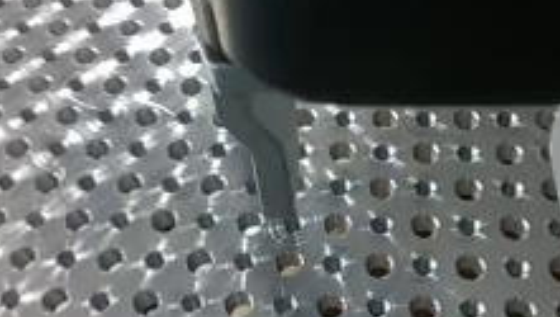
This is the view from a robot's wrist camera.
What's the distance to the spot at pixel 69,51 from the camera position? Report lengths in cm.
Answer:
30.6 cm
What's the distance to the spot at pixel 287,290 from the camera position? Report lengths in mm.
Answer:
237 mm
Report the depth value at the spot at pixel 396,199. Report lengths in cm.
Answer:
24.9 cm
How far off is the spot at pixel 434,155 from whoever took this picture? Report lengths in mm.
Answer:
258 mm
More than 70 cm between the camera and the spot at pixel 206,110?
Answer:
Nope
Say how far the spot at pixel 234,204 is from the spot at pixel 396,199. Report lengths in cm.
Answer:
5.4 cm
